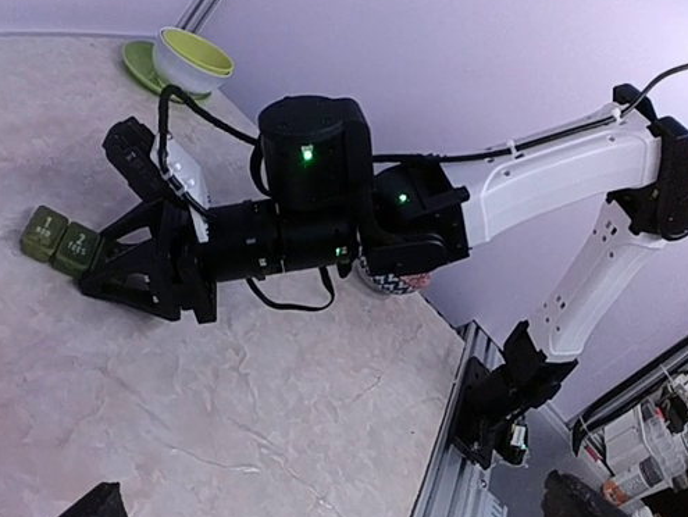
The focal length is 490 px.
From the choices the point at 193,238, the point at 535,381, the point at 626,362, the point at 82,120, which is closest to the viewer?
the point at 193,238

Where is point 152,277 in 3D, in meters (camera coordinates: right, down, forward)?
(-0.130, 0.012, 0.317)

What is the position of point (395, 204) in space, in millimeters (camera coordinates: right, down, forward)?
(35, -37, 334)

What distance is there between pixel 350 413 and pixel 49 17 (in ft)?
2.104

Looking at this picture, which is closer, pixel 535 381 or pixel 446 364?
pixel 535 381

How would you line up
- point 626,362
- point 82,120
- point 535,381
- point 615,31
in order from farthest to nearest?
point 626,362, point 615,31, point 535,381, point 82,120

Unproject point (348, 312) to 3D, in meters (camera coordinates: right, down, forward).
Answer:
(0.005, 0.063, 0.575)

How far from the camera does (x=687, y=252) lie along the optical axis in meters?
0.656

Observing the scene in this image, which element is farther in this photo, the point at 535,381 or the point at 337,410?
the point at 535,381

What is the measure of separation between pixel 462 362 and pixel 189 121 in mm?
509

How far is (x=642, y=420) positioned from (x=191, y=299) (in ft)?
2.909

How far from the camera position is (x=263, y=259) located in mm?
342

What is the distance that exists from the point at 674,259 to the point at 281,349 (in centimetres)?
63.4

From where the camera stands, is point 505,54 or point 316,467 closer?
point 316,467

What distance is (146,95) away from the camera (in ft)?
1.943

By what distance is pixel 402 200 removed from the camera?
33.4cm

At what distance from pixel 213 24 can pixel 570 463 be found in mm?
992

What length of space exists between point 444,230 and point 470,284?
48.6cm

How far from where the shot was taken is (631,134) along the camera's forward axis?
13.47 inches

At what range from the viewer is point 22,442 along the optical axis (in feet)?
0.770

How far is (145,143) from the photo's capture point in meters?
0.287

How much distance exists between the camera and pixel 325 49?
0.762m

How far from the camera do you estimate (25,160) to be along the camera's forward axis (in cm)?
37.6
